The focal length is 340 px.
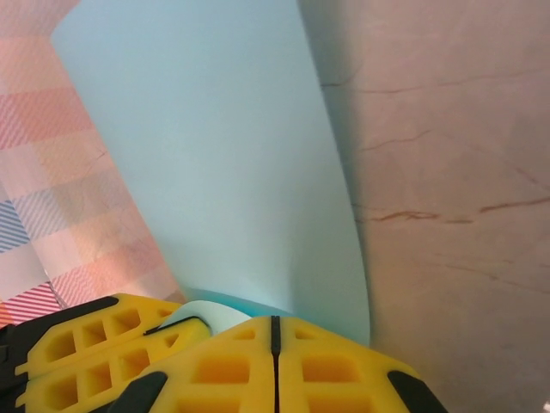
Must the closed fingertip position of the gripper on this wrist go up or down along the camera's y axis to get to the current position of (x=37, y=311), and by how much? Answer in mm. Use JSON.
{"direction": "down", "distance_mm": 168}

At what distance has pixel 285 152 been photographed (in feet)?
0.248

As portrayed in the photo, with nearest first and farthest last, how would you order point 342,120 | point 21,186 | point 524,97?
1. point 524,97
2. point 342,120
3. point 21,186

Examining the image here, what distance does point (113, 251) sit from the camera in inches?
8.64

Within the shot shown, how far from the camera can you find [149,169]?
0.126 meters

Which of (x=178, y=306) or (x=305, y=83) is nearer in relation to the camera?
(x=305, y=83)

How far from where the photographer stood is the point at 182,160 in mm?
107

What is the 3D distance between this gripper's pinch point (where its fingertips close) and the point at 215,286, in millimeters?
42

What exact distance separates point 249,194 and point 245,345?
0.038 m

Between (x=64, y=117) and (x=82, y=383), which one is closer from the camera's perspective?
(x=82, y=383)

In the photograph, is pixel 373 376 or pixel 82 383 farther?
pixel 82 383

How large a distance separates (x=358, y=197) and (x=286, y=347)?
35 millimetres

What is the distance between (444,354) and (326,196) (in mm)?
40

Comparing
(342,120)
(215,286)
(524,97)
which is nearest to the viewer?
(524,97)

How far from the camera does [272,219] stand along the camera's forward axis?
0.088 metres

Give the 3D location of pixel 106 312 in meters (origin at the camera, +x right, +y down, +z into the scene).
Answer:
(-0.068, 0.044, 0.139)

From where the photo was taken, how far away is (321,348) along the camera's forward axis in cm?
7.1

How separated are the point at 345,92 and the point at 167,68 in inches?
2.14

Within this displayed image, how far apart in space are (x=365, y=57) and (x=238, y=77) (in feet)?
0.101

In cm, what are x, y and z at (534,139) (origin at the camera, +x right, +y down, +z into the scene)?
(3.5, -0.9, 4.5)

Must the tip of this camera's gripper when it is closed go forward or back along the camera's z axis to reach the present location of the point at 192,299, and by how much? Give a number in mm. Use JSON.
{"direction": "forward", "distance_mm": 56}

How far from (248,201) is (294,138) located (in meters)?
0.026

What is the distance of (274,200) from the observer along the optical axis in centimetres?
8.5

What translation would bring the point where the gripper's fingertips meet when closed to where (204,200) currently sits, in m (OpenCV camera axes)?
(-0.023, -0.038, 0.015)

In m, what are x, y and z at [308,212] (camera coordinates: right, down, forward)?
(0.009, 0.001, 0.078)

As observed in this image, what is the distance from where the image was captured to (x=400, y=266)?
0.221 feet

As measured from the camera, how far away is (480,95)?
0.047 metres
